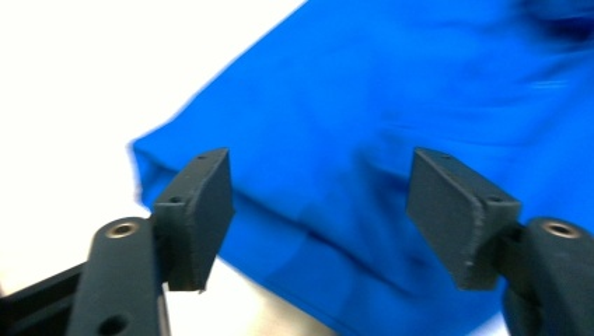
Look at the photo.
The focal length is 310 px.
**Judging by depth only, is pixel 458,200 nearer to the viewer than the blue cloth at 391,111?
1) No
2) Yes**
2)

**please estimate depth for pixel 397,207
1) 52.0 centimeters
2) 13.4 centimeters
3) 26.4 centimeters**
2)

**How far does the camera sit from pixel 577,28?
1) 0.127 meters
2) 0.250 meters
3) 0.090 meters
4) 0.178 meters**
4)

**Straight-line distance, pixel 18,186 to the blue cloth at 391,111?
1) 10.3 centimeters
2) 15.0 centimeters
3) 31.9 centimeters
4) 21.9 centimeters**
4)

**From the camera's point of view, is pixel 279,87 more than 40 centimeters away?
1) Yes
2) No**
2)

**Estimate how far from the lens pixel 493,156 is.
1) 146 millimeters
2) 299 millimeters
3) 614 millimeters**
1)

